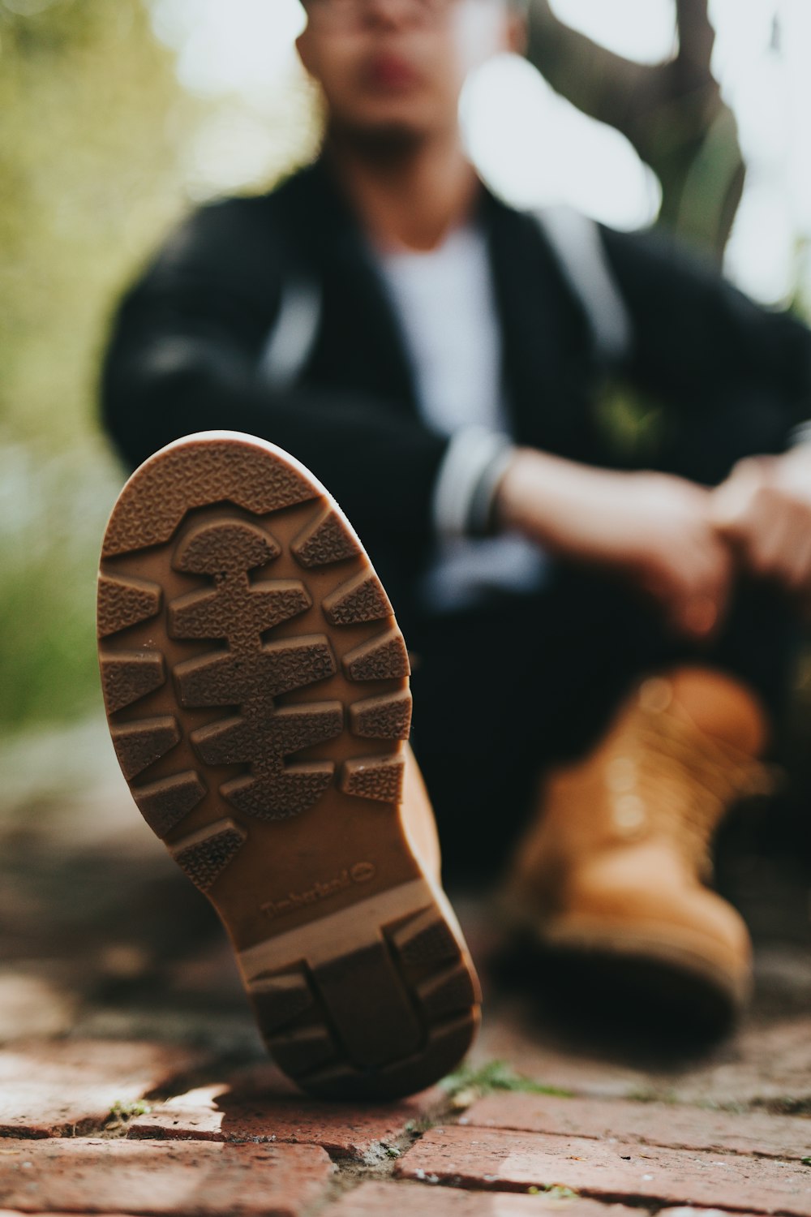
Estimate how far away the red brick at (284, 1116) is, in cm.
63.0
